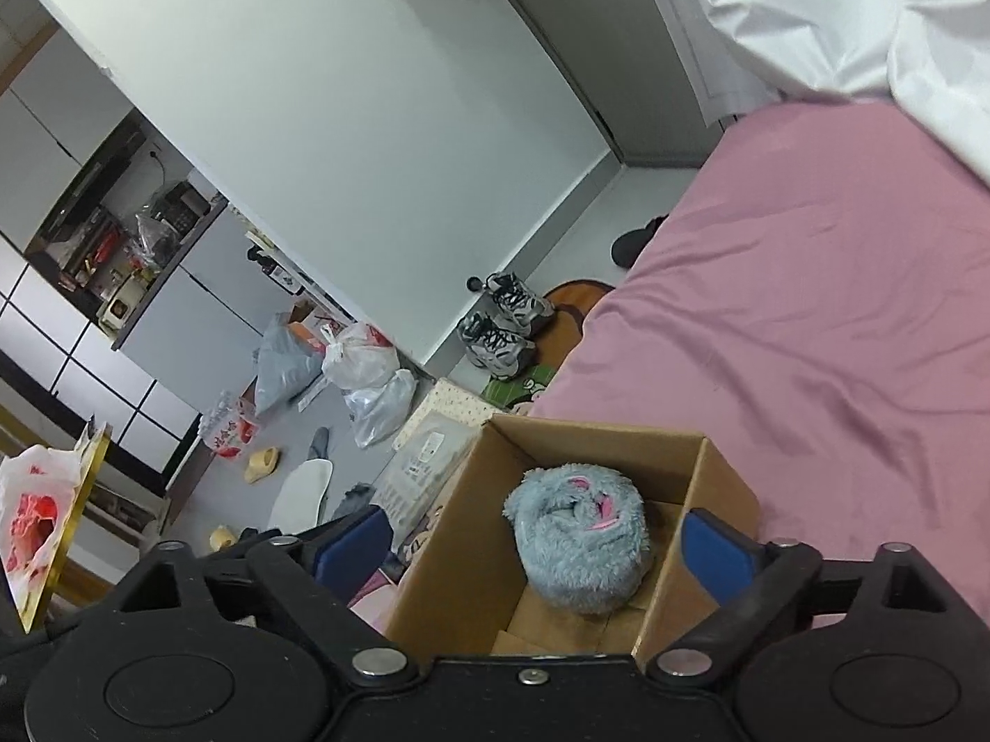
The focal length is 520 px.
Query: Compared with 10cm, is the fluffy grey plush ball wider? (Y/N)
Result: N
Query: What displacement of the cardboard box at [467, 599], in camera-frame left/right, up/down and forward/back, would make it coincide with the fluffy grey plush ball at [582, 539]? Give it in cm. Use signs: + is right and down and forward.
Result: (6.8, -5.5, -4.6)
